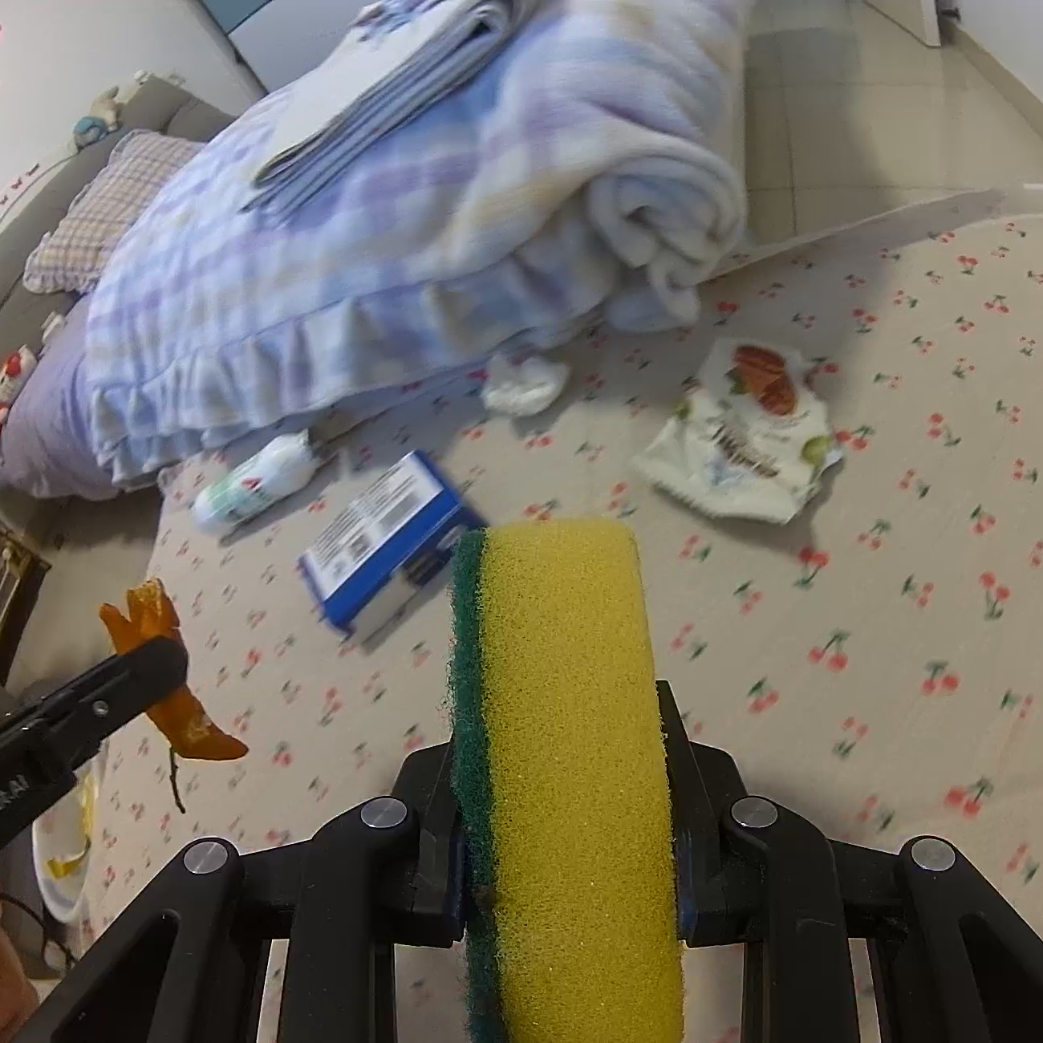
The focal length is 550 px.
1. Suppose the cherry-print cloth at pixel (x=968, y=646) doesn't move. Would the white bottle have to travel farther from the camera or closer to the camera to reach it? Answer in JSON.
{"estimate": "closer"}
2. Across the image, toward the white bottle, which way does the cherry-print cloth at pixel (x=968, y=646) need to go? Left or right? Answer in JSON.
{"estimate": "left"}
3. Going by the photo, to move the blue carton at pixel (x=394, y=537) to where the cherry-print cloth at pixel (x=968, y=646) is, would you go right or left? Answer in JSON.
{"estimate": "right"}
